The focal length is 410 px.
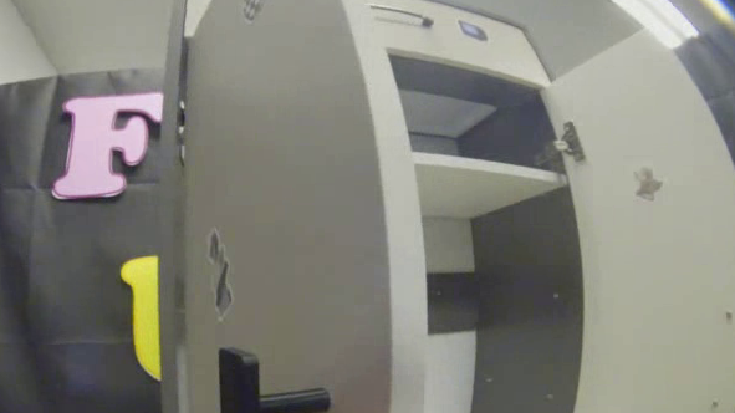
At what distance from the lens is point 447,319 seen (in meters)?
0.721

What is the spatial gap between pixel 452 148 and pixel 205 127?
1.957ft

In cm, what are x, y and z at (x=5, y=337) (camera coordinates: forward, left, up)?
(52.8, 74.1, -28.9)

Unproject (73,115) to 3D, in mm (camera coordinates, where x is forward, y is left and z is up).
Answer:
(748, 665, 292)

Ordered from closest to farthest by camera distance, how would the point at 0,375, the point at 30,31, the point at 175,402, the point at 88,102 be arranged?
the point at 175,402
the point at 0,375
the point at 88,102
the point at 30,31

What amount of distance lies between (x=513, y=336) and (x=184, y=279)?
1.857 ft

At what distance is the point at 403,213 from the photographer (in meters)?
0.124

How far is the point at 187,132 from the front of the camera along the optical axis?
346 millimetres

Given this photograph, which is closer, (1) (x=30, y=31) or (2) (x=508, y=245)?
(2) (x=508, y=245)

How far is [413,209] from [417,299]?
0.102ft

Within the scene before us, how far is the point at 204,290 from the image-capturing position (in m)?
0.264

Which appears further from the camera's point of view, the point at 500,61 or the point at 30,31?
the point at 30,31

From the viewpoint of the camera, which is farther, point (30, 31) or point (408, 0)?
point (30, 31)

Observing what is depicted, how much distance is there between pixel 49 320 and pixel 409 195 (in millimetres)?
847

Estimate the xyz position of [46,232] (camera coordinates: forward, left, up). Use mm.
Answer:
(646, 672, -33)

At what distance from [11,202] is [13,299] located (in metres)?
0.258

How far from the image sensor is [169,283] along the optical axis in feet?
0.977

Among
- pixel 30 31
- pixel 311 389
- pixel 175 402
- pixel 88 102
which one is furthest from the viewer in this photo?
pixel 30 31

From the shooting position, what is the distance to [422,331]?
11.5 cm

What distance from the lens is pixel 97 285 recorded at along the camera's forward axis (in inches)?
26.23

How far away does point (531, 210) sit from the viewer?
62.3cm

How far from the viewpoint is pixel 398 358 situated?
0.109 m

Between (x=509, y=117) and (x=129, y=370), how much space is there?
920 millimetres
